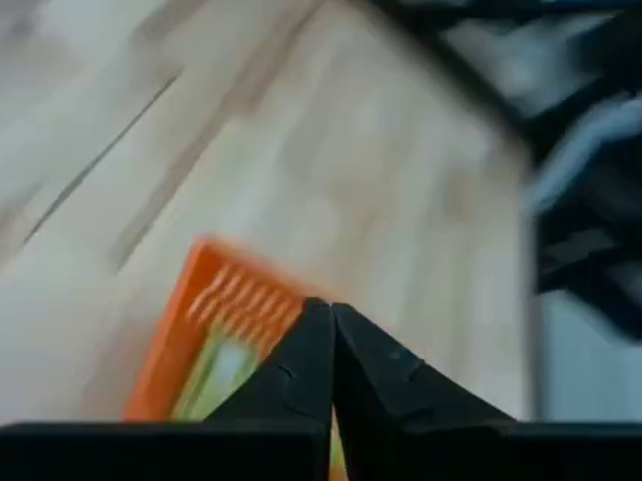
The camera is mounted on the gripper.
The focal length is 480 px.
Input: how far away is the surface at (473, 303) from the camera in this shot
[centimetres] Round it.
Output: Roughly 41 centimetres.
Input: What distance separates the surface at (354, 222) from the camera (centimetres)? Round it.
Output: Roughly 36 centimetres.
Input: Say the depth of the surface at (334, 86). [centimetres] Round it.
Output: Roughly 43 centimetres.
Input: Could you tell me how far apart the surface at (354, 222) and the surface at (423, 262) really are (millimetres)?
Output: Roughly 72 millimetres.
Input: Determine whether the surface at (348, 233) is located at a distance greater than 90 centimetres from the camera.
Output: No.
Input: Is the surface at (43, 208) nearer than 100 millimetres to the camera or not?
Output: No.
